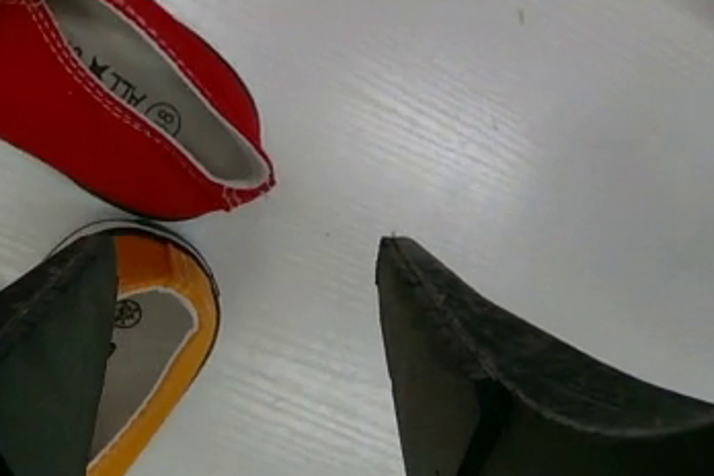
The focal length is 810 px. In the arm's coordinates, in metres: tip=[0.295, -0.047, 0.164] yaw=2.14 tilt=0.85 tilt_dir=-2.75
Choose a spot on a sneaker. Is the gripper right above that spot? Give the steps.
Sneaker: pixel (169, 306)
Where the gripper would land: (196, 200)
Gap right in the picture ≈ -0.009 m
Gap up in the picture ≈ -0.031 m
Picture right, in the arm's axes = (cos(yaw), sin(yaw)) = (cos(2.14), sin(2.14)) = (-0.539, 0.842)
Picture up, in the arm's axes = (-sin(yaw), cos(yaw)) = (-0.842, -0.539)
Move = gap right × picture right + gap up × picture up = -0.009 × (-0.539, 0.842) + (-0.031) × (-0.842, -0.539) = (0.031, 0.009) m
Target = tip + move = (0.295, -0.047) + (0.031, 0.009) = (0.326, -0.038) m
Length of the move = √(0.031² + 0.009²) = 0.032 m
Lined up (within 0.02 m)? 0.032 ≥ 0.02, so no
